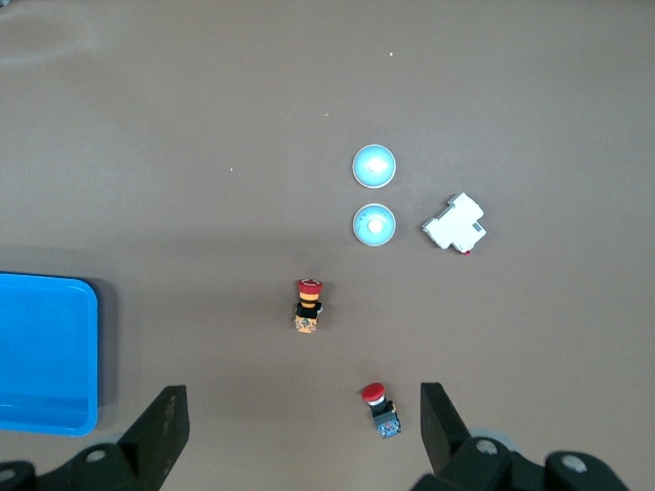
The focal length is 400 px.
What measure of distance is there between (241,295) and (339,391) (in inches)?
8.71

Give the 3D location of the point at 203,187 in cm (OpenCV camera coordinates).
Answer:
(-19.8, -9.3, 61.7)

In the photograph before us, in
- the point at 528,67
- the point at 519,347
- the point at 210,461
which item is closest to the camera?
the point at 528,67

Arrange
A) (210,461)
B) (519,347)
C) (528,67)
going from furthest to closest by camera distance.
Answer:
(210,461)
(519,347)
(528,67)

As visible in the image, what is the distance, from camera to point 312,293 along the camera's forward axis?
59.3 centimetres

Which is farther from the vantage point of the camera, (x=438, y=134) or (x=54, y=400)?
(x=54, y=400)

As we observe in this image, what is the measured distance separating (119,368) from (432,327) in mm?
520

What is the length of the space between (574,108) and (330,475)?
686 millimetres

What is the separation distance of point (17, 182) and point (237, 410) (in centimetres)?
51.5

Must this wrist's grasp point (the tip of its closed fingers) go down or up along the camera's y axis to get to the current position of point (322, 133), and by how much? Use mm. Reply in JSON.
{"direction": "up", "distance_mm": 231}

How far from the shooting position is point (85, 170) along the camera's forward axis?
62.5 centimetres

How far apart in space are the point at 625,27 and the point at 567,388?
0.535 m

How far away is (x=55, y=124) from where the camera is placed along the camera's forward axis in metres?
0.621

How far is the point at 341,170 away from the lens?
1.975ft

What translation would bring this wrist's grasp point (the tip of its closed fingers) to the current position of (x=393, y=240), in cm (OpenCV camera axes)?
(10.8, -6.9, 44.3)

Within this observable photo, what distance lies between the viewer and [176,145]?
613mm

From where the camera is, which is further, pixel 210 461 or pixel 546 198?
pixel 210 461

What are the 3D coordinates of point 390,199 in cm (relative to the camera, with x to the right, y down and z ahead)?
(9.2, -7.2, 60.2)

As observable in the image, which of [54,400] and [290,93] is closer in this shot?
[290,93]

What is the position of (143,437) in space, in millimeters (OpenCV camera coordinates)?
(-54, 55, 114)

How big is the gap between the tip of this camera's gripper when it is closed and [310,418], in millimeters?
531

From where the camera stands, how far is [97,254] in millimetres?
638

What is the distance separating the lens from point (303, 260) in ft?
2.031

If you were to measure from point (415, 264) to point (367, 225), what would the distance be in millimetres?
100

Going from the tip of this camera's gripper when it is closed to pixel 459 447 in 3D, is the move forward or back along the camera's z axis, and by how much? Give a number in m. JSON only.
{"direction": "back", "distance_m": 0.054}

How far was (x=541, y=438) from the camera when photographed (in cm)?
62.4

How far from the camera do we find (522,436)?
24.65 inches
